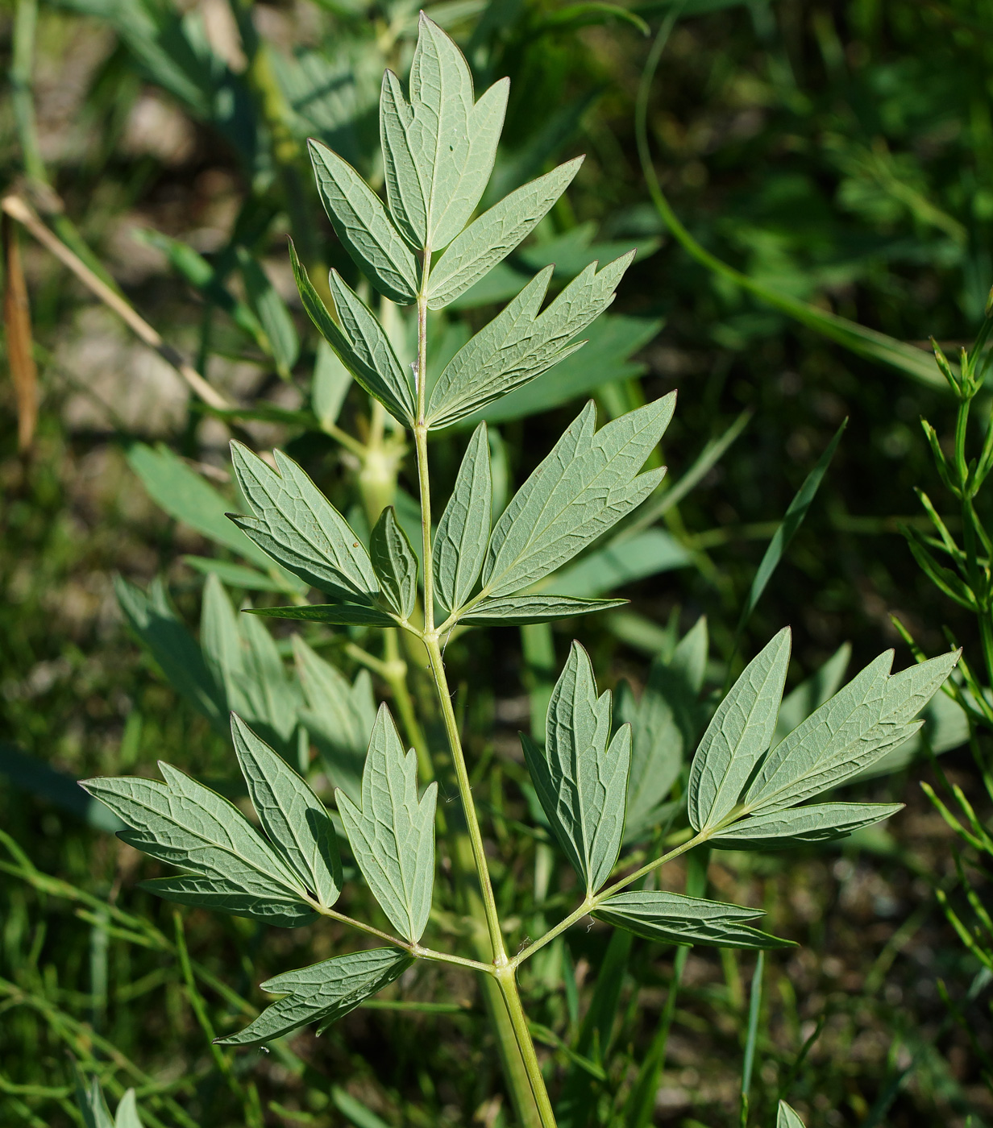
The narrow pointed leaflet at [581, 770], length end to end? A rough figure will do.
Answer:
40 millimetres
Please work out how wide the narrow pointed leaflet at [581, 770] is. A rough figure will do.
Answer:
15 millimetres
